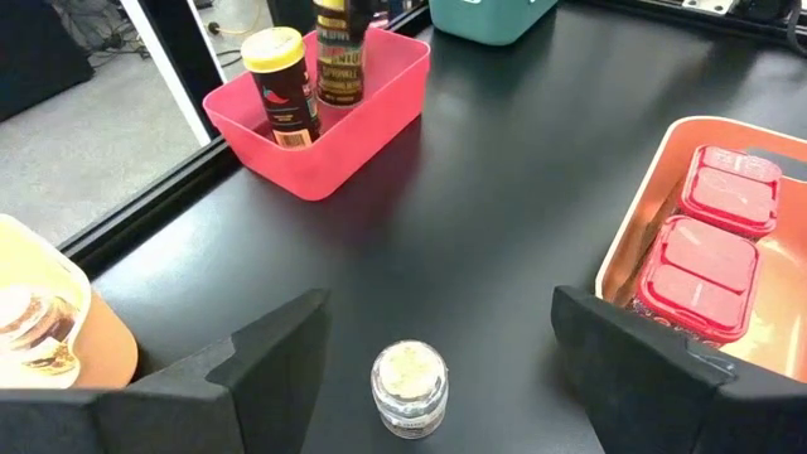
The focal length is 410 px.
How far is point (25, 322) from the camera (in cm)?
21.2
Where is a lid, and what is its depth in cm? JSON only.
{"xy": [272, 49], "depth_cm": 30.9}
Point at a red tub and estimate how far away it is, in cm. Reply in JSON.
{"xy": [312, 169], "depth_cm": 32.4}
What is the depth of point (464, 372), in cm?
26.2
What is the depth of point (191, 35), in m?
1.16
